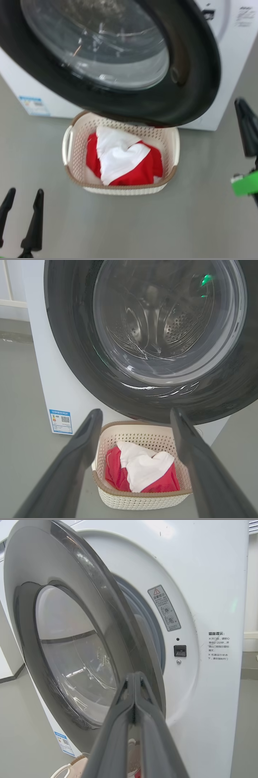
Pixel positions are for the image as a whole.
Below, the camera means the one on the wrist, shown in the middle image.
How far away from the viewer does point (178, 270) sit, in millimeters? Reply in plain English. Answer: The range from the camera to point (178, 270) is 378mm.
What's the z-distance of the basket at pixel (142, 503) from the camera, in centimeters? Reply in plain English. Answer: The camera is separated from the basket at pixel (142, 503) by 45.4cm.
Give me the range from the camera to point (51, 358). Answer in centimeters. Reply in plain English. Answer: Point (51, 358) appears at a camera distance of 48.7cm.
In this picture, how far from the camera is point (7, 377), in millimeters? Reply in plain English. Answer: In camera coordinates, point (7, 377) has a depth of 807mm.
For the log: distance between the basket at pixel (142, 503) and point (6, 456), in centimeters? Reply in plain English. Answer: The basket at pixel (142, 503) and point (6, 456) are 43.6cm apart.
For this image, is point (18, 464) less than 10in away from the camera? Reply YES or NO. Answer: NO
